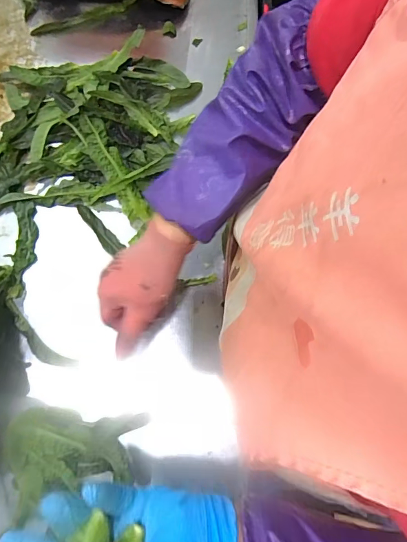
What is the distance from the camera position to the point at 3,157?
571mm

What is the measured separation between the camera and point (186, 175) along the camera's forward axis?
0.369 metres

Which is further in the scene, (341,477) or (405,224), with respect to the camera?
(341,477)

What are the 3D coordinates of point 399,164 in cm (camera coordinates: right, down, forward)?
(8.3, -4.7, 16.7)

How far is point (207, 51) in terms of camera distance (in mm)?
645

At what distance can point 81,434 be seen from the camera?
47.3cm

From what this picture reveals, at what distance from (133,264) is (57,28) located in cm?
52.5

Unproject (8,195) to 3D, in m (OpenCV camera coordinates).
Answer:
(-0.277, -0.111, 0.544)

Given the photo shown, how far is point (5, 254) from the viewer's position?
545 millimetres

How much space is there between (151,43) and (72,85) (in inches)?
6.63

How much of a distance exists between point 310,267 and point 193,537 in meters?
0.213

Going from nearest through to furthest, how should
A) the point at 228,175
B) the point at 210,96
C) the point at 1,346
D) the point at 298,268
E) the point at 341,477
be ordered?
the point at 341,477 → the point at 298,268 → the point at 228,175 → the point at 1,346 → the point at 210,96

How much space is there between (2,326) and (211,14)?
62.4 centimetres

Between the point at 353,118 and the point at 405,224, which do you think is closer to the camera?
the point at 405,224

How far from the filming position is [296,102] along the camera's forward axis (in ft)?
1.085

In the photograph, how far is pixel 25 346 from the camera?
51.4 cm

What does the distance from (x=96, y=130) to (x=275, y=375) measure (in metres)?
0.423

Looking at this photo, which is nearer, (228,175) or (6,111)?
(228,175)

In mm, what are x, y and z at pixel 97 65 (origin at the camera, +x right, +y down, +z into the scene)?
(-174, -341, 602)

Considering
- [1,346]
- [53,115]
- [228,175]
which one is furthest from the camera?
[53,115]

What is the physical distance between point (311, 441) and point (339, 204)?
0.128 m

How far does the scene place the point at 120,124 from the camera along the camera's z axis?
0.552m

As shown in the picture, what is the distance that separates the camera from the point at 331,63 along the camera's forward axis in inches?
11.91
